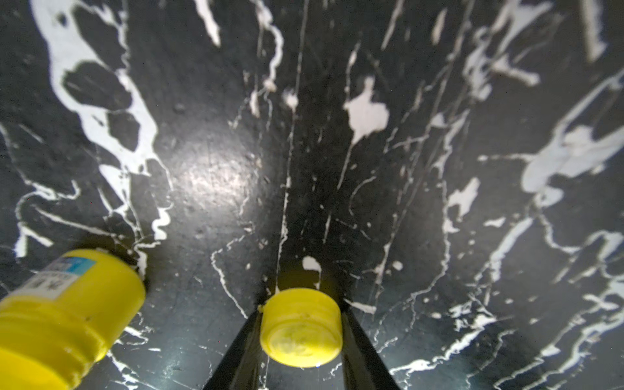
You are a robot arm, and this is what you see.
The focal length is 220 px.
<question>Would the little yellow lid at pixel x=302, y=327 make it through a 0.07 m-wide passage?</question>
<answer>Yes</answer>
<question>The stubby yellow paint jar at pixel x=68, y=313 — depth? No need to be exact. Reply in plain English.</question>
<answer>The image puts the stubby yellow paint jar at pixel x=68, y=313 at a depth of 0.07 m.</answer>
